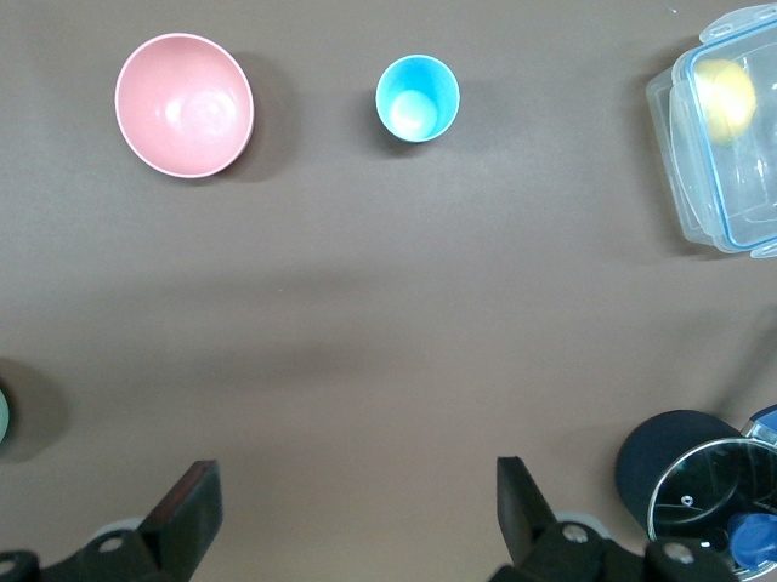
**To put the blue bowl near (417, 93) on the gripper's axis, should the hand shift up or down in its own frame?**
Up.

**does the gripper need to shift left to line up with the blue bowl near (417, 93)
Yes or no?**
No.

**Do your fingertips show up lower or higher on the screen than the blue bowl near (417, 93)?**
Lower.

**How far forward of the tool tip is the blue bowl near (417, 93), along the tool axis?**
About 14.4 in.

